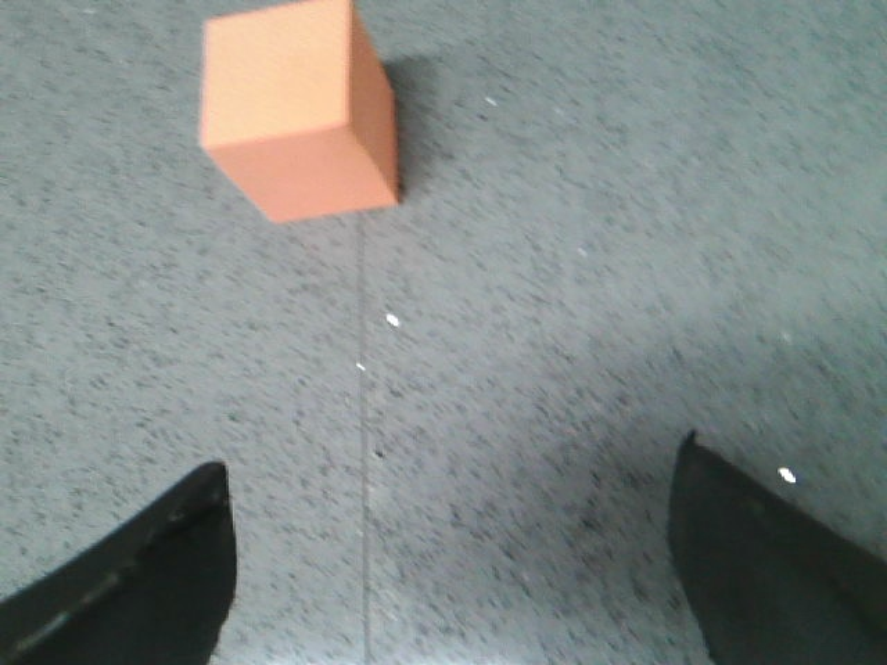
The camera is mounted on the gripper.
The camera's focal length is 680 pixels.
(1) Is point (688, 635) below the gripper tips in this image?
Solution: yes
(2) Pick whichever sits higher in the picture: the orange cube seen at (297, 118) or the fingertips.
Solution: the orange cube seen at (297, 118)
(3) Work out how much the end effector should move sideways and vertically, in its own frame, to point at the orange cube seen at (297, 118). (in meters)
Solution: left by 0.057, up by 0.050
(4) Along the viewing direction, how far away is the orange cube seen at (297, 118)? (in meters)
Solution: 0.256
